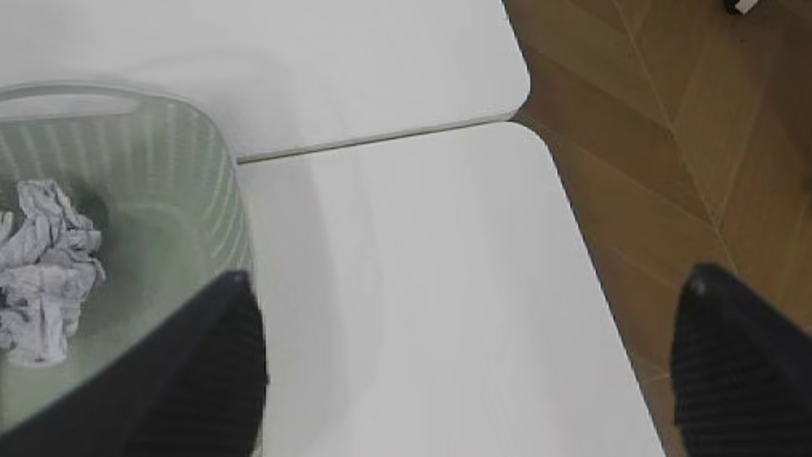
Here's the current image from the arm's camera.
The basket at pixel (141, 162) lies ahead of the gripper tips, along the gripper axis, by 268 millimeters.
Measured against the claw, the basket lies left.
